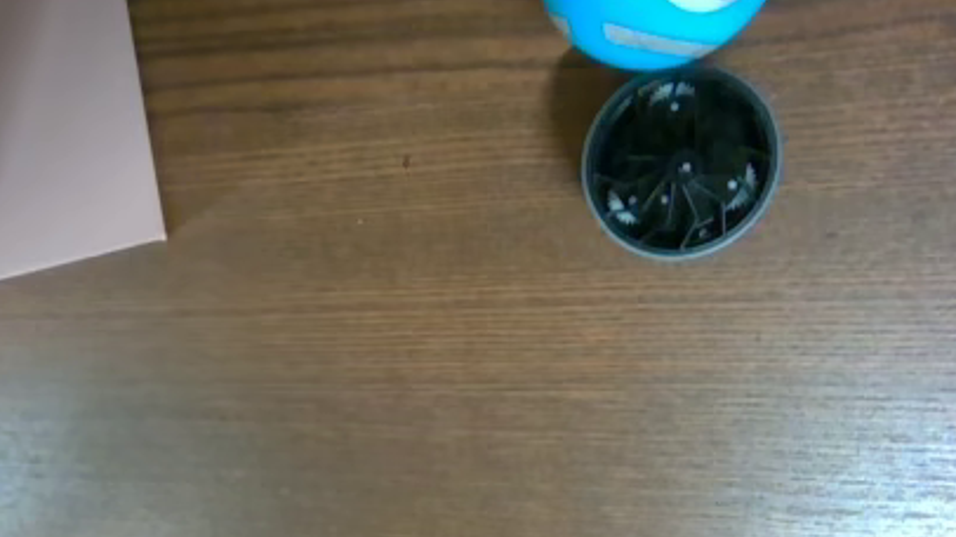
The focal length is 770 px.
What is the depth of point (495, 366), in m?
0.264
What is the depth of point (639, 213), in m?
0.218
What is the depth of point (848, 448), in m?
0.246
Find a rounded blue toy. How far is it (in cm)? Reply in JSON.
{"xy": [644, 10], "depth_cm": 17.5}
